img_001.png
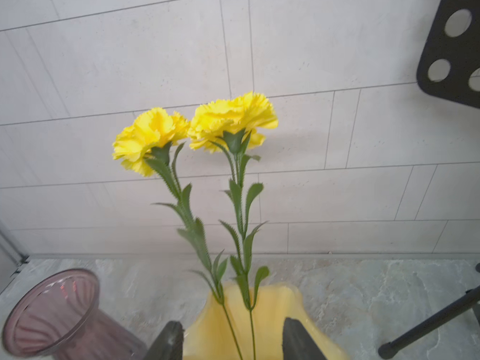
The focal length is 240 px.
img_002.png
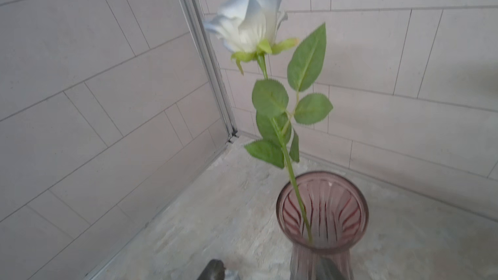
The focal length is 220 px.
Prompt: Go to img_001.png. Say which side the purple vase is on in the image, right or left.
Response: left

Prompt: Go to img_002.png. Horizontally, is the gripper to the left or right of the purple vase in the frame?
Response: left

